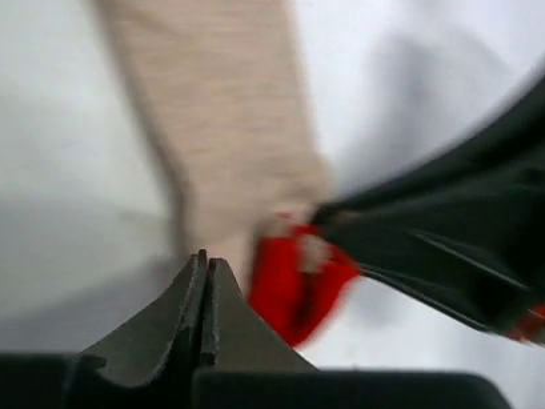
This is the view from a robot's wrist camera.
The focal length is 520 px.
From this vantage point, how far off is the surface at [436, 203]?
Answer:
19.6 cm
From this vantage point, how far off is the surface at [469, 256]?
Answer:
20.3 cm
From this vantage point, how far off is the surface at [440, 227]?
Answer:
20.1 cm
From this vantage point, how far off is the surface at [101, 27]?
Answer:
14.8 cm
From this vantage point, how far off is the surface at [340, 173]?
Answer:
25.1 cm
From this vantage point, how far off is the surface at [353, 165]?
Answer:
26.0 cm
